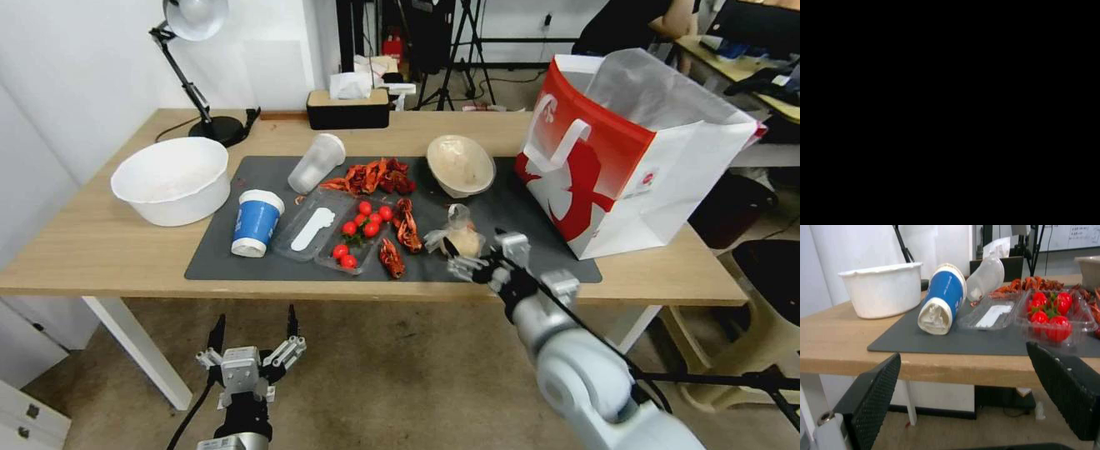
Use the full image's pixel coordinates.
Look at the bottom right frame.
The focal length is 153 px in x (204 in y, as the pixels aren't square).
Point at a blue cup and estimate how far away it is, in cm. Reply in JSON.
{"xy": [942, 302], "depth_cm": 26.7}
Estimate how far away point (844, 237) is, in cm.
87.2
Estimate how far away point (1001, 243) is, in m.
0.691
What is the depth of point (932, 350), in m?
0.245
